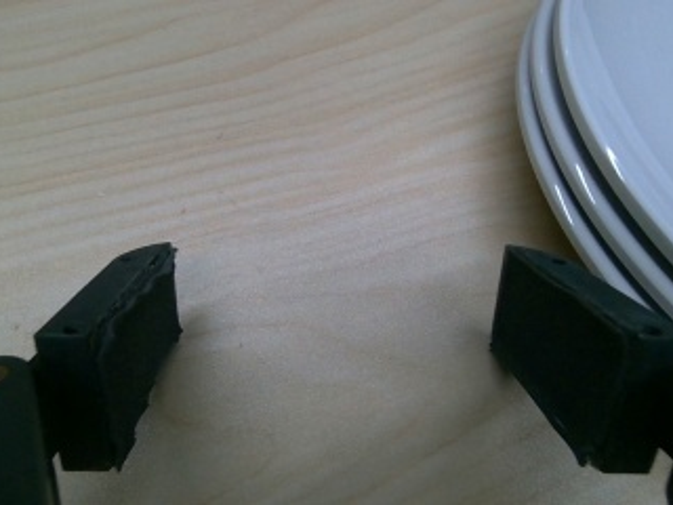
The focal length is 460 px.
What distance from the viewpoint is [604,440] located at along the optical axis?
67mm

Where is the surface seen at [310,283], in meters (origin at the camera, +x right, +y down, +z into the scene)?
(-0.007, 0.007, 0.111)

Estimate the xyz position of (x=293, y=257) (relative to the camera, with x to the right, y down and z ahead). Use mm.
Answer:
(-11, 1, 114)

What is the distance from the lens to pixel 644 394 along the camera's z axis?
0.064 m

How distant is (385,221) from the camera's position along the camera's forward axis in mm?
121

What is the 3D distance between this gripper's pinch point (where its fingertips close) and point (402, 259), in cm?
1.7

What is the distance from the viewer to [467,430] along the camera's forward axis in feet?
0.319

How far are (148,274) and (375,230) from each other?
0.060 meters

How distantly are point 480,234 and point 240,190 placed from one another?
6.4cm

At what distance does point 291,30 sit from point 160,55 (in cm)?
4.6

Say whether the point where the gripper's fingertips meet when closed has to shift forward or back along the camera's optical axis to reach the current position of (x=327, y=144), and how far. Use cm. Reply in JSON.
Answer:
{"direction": "forward", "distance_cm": 1.9}

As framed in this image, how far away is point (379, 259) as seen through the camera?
0.116m

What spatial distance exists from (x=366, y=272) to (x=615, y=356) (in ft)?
0.192

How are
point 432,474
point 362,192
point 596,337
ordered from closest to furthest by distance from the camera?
point 596,337
point 432,474
point 362,192

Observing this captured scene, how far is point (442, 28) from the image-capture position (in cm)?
16.4

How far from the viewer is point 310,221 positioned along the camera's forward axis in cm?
12.0

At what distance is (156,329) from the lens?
8.0 centimetres

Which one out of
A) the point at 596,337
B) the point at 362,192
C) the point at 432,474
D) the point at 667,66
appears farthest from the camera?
the point at 667,66

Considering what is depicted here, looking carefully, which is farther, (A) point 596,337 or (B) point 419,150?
(B) point 419,150

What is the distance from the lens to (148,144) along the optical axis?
12.9 centimetres

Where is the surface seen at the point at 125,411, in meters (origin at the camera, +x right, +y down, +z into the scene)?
(-0.033, 0.025, 0.068)

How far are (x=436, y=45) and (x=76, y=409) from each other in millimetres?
152

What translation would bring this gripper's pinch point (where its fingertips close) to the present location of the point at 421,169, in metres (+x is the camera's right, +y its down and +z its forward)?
(0.024, -0.031, 0.017)

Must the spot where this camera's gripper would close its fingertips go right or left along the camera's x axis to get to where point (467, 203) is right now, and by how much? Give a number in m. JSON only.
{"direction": "right", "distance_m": 0.035}

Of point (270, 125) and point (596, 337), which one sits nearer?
point (596, 337)

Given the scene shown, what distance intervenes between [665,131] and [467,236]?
0.066 metres

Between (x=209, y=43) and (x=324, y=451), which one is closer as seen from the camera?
(x=324, y=451)
